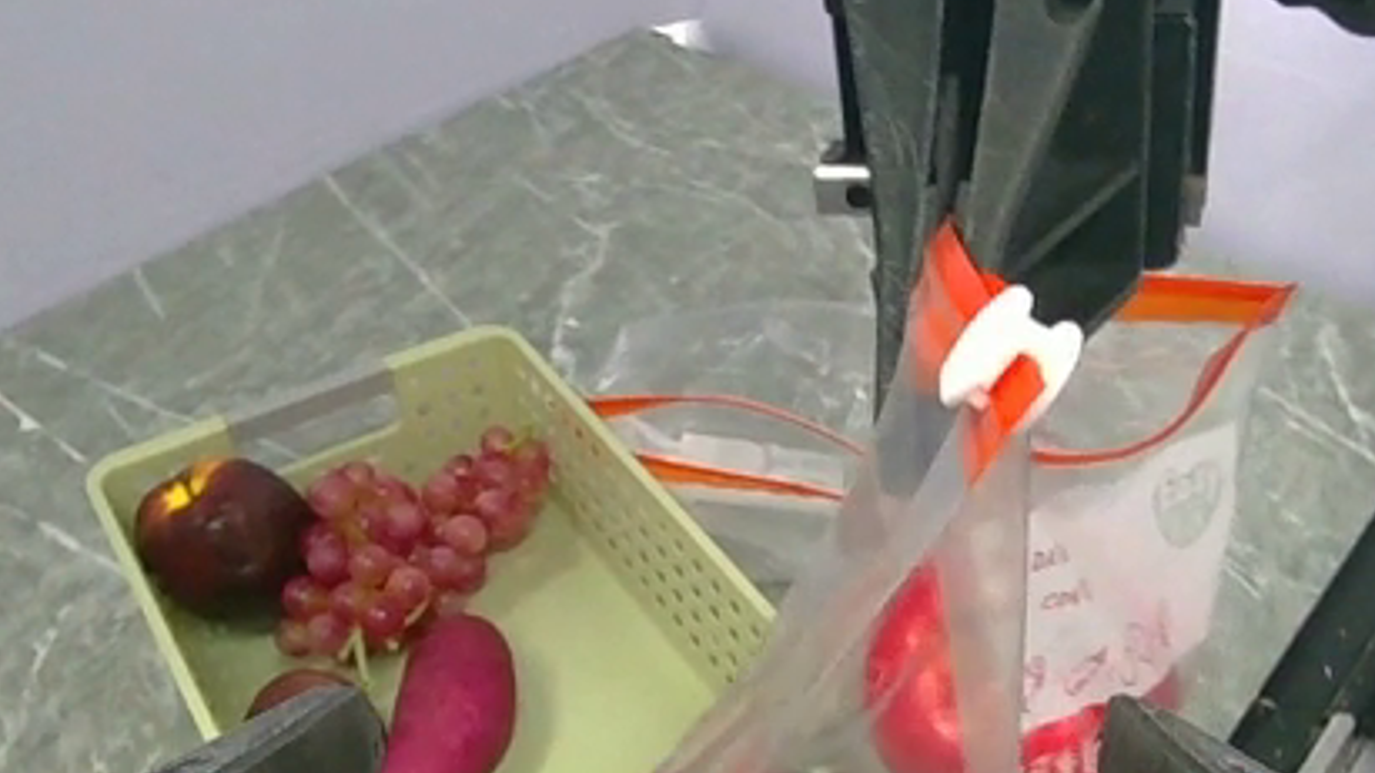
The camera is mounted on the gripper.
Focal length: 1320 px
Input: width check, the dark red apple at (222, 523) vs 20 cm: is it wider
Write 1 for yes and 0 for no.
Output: 0
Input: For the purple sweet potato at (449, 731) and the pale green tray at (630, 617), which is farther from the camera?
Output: The pale green tray.
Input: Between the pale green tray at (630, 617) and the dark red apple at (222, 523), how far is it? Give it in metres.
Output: Roughly 0.186 m in a straight line.
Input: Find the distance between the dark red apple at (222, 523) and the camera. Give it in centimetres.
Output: Approximately 55.9 cm.
